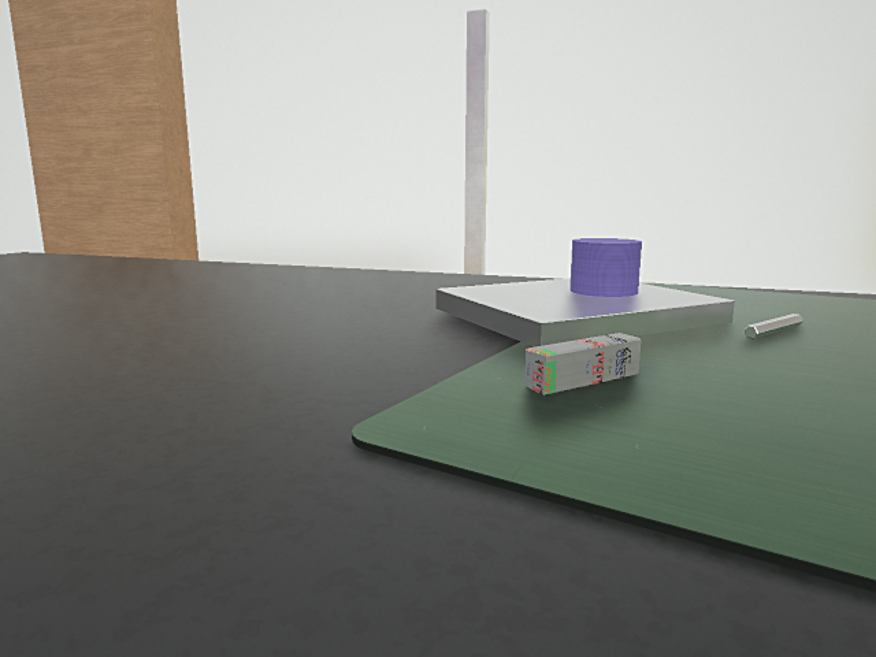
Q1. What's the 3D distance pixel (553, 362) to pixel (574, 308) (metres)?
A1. 0.114

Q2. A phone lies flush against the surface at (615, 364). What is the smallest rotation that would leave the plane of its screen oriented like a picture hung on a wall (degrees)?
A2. 0

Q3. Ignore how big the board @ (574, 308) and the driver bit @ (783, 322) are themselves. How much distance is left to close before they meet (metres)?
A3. 0.023

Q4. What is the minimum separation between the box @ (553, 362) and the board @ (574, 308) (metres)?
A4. 0.045

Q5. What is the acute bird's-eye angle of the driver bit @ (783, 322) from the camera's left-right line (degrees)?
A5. 37

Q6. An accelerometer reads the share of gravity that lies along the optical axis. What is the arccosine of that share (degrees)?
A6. 77

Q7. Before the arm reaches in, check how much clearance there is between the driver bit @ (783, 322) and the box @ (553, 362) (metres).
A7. 0.108

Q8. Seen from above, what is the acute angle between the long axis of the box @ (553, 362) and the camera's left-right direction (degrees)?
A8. 31

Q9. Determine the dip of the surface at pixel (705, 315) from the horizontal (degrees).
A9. 90

